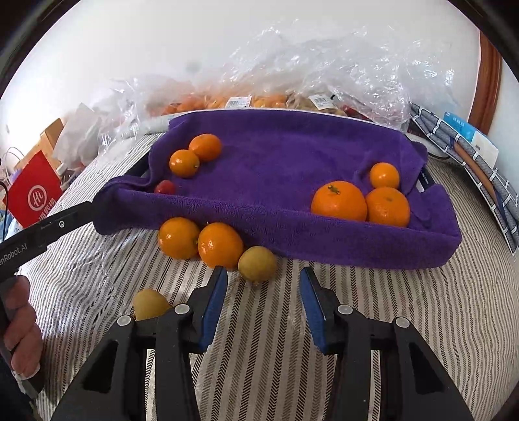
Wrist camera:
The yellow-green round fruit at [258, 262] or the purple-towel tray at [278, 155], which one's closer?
yellow-green round fruit

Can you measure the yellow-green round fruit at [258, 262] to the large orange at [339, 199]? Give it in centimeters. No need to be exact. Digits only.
7

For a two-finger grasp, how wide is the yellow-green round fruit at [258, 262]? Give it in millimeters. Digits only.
25

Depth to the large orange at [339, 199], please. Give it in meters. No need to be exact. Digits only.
0.13

